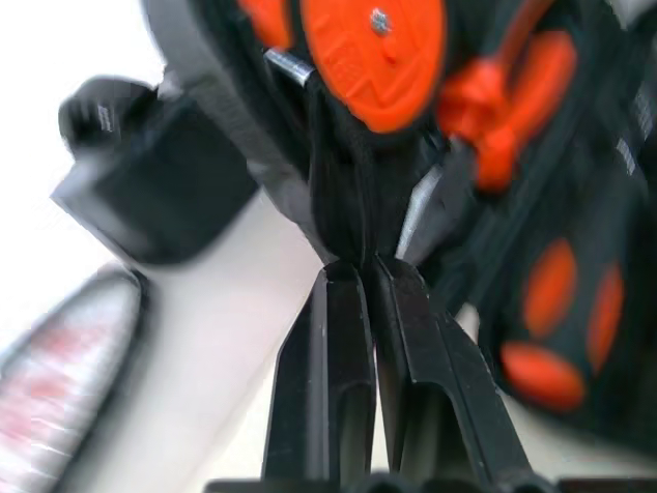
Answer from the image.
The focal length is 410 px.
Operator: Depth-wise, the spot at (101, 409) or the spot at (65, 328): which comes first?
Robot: The spot at (101, 409).
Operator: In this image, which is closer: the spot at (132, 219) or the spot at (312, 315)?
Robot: The spot at (312, 315) is nearer.
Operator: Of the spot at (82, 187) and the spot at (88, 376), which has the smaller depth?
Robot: The spot at (88, 376) is the nearer one.
